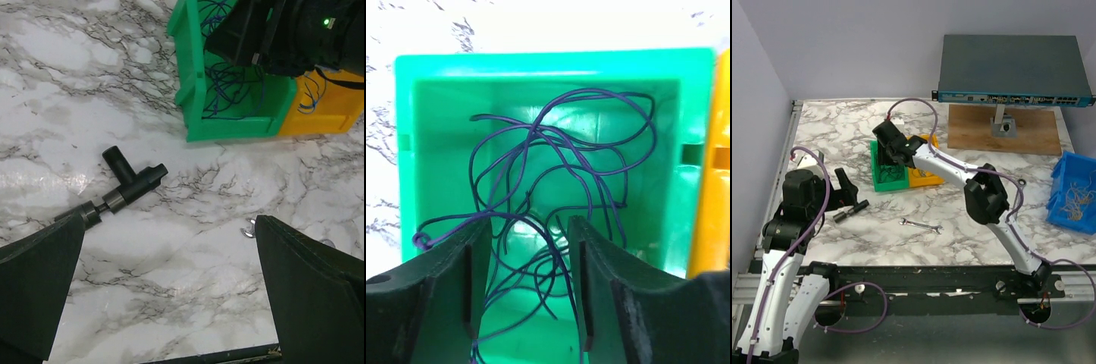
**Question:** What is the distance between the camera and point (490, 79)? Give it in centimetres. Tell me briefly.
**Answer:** Point (490, 79) has a depth from the camera of 11.5 centimetres.

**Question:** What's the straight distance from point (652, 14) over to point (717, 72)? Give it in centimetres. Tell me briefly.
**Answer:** distance from point (652, 14) to point (717, 72) is roughly 9.5 centimetres

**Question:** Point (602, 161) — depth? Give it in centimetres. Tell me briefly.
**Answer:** From the lens, point (602, 161) is about 18.3 centimetres away.

